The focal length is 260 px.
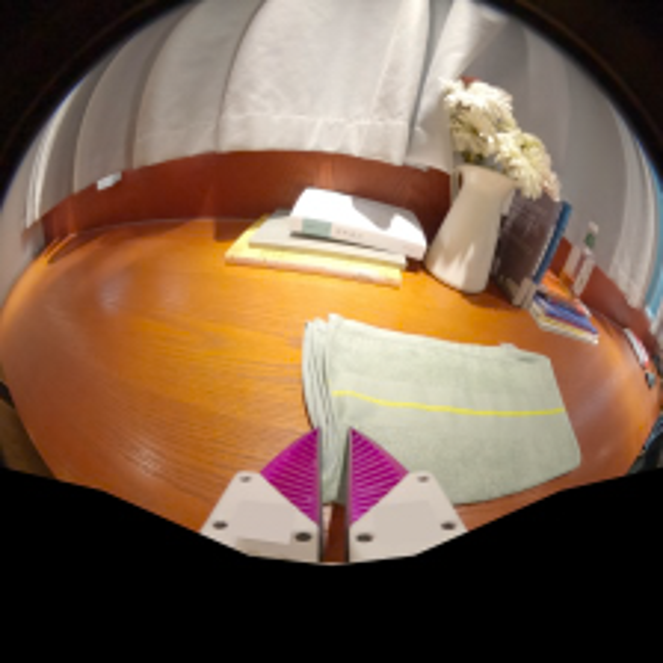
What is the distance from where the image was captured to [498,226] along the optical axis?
0.352 metres

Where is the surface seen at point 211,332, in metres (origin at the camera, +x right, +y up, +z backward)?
(-0.137, -0.003, -0.272)

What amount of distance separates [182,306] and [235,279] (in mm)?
89

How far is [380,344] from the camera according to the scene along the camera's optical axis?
0.920ft

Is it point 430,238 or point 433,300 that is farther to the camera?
point 430,238

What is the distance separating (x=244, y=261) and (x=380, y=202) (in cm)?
29.8

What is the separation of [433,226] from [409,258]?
119 millimetres

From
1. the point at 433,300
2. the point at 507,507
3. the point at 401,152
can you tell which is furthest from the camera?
the point at 433,300

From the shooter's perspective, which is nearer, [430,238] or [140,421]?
[140,421]

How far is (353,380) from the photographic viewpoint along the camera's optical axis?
9.67 inches

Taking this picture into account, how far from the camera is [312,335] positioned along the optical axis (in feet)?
0.897

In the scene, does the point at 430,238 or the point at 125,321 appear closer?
the point at 125,321

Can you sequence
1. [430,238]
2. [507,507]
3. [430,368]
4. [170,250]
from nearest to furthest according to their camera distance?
[507,507]
[430,368]
[170,250]
[430,238]

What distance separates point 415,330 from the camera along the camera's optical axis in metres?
0.318

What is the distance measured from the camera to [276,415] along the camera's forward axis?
21.3 cm

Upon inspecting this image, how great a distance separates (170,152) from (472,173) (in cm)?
53.4

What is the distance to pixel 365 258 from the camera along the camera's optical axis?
38.7 cm

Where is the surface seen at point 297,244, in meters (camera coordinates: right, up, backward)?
(-0.054, 0.135, -0.388)

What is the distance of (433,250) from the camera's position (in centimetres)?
42.5

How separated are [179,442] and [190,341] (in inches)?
4.71

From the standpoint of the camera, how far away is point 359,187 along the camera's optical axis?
472mm

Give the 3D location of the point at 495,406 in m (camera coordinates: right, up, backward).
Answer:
(0.180, -0.084, -0.234)

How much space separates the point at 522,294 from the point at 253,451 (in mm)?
511
